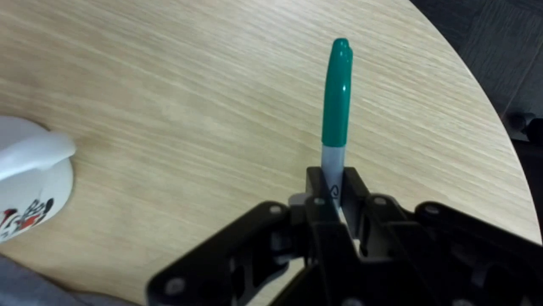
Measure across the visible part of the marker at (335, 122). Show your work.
Real size: about 1.2 cm
Opposite edges: (323, 122), (348, 124)
Size in the image = sqrt((348 - 323)^2 + (124 - 122)^2) = 25 px
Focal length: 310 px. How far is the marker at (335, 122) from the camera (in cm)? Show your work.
Distance from the camera = focal length * real size / size in the image = 310 * 1.2 / 25 = 14.9 cm
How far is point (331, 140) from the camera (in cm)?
15.3
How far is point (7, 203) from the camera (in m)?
0.206
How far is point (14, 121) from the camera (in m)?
0.251
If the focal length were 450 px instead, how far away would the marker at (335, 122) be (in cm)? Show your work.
Distance from the camera = focal length * real size / size in the image = 450 * 1.2 / 25 = 21.6 cm
